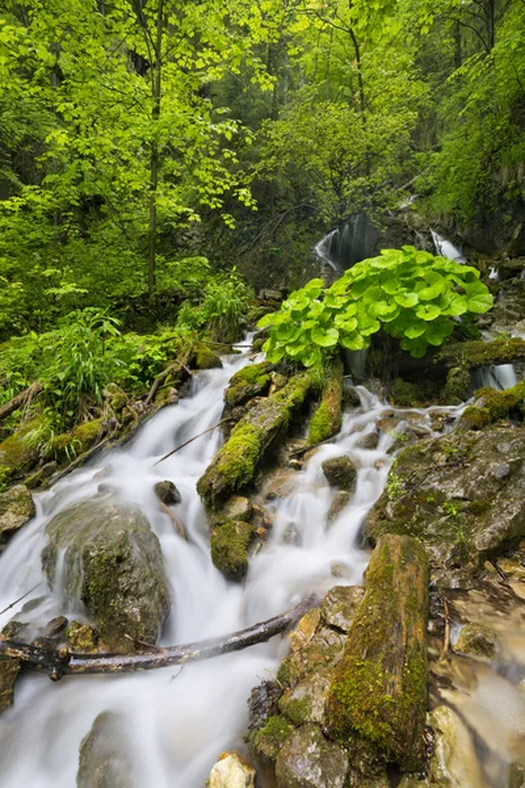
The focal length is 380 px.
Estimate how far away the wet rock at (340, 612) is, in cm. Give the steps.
Edges: (360, 585), (340, 632)
Physical size ≈ 30.5 cm
Size in the image = √((360 - 340)² + (632 - 585)²) = 51 px
Distance from the camera = focal length · physical size / size in the image = 380 · 30.5 / 51 = 227.3 cm
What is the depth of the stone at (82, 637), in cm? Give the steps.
Edges: (78, 622), (78, 653)
Physical size ≈ 21.2 cm
Size in the image = 653 - 622 = 31 px
Distance from the camera = focal length · physical size / size in the image = 380 · 21.2 / 31 = 259.9 cm
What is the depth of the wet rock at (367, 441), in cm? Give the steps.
Edges: (356, 441), (379, 441)
Physical size ≈ 24.1 cm
Size in the image = 379 - 356 = 23 px
Distance from the camera = focal length · physical size / size in the image = 380 · 24.1 / 23 = 398.2 cm
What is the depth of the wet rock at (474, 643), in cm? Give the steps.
Edges: (455, 642), (495, 651)
Physical size ≈ 21.0 cm
Size in the image = √((495 - 455)² + (651 - 642)²) = 41 px
Distance from the camera = focal length · physical size / size in the image = 380 · 21.0 / 41 = 194.6 cm
